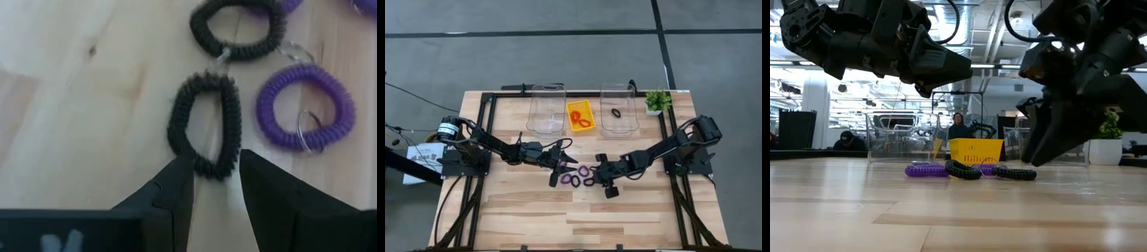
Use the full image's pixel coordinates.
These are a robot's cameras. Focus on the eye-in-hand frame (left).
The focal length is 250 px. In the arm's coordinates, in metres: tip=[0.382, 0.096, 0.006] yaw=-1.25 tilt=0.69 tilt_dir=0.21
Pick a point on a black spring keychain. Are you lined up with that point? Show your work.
Black spring keychain: at (204, 123)
Spot straight below the gripper: (211, 162)
Offset right in the picture ≈ -0.003 m
Offset up in the picture ≈ 0.021 m
Picture right, in the arm's axes = (cos(yaw), sin(yaw)) = (cos(-1.25), sin(-1.25)) = (0.315, -0.949)
Picture up, in the arm's axes = (-sin(yaw), cos(yaw)) = (0.949, 0.315)
Move = offset right × picture right + offset up × picture up = -0.003 × (0.315, -0.949) + 0.021 × (0.949, 0.315) = (0.019, 0.009) m
Target = tip + move = (0.382, 0.096) + (0.019, 0.009) = (0.401, 0.105) m
Length of the move = √(0.019² + 0.009²) = 0.021 m
Lined up (within 0.02 m)? 0.021 ≥ 0.02, so no
